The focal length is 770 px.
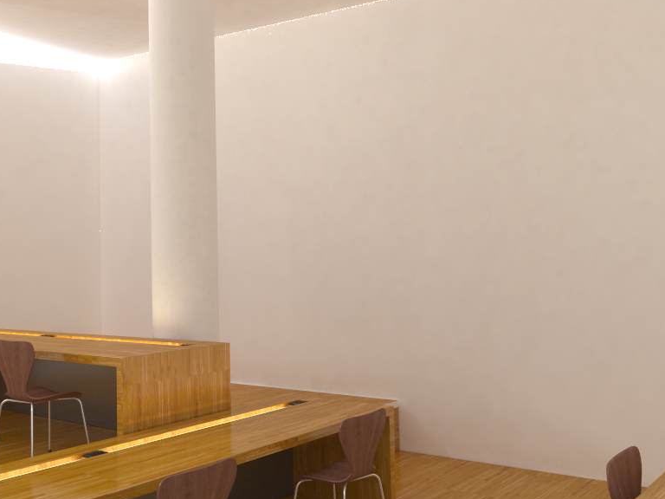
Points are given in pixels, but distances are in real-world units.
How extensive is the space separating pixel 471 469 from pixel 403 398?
801 mm

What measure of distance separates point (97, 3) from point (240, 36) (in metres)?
1.30

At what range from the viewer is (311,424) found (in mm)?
3980

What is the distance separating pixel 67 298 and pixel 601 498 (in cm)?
544

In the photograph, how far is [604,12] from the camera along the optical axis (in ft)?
16.1

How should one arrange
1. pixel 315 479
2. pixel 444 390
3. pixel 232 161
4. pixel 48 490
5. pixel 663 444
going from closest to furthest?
pixel 48 490 → pixel 315 479 → pixel 663 444 → pixel 444 390 → pixel 232 161

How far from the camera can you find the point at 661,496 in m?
2.66

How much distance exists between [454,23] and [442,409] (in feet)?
9.28

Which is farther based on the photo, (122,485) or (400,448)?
(400,448)

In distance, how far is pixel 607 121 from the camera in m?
4.91

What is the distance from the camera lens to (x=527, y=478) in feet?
16.5

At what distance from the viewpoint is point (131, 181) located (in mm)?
7823

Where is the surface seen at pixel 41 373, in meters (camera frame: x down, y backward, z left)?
(0.89, -5.59, 2.09)

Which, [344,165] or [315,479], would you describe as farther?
[344,165]

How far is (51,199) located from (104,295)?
1138mm

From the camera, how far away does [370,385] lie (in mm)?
6046

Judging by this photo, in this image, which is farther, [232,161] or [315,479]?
[232,161]

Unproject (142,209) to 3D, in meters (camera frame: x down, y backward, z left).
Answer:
(-0.41, -7.71, 1.91)

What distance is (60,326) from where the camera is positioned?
773cm

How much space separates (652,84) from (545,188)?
0.93 metres

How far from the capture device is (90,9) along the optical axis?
20.6ft

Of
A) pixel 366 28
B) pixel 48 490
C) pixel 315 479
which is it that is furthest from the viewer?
pixel 366 28

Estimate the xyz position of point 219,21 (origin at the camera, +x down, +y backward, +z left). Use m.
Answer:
(-1.97, -6.59, 0.98)
